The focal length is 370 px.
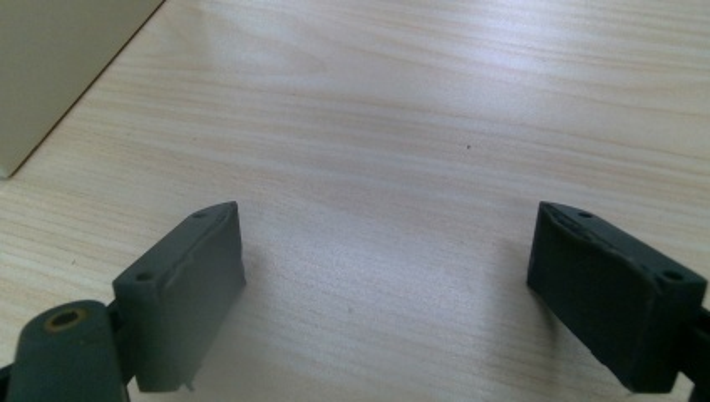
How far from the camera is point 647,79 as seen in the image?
0.558 ft

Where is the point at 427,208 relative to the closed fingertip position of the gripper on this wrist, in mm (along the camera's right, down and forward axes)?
(20, -3, 30)

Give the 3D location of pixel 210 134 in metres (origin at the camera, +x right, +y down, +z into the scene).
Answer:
(-0.065, -0.030, 0.163)

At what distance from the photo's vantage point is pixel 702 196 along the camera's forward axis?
0.141 meters

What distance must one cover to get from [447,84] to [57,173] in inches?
7.04

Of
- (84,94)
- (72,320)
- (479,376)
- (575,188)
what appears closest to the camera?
(72,320)

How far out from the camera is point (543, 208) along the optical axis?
0.093m

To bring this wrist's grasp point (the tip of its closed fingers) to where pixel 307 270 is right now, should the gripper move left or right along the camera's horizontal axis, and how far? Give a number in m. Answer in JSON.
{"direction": "left", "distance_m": 0.026}

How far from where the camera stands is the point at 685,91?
0.166 meters

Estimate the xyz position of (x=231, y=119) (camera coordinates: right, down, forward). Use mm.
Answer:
(-56, -37, 167)

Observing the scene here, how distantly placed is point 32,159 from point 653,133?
273mm

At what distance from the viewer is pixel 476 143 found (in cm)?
15.6

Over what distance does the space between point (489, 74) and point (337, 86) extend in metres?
0.073

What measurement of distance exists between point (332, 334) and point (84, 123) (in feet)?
0.497

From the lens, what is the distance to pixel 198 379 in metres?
0.101

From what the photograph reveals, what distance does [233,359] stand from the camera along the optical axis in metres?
0.119

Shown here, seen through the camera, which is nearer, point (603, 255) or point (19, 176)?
point (603, 255)

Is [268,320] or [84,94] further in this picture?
[84,94]

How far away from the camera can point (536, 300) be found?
0.407 ft

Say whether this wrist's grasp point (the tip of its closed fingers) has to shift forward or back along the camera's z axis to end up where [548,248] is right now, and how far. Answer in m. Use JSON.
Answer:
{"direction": "back", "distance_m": 0.021}

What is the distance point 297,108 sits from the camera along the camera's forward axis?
0.168 meters

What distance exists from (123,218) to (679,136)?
0.234 m

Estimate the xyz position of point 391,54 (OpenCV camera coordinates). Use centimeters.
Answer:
(1.8, -7.3, 18.2)

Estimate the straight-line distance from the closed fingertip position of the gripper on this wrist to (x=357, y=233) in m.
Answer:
0.028

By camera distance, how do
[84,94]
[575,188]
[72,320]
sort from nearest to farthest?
[72,320]
[575,188]
[84,94]

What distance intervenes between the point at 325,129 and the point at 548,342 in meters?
0.117
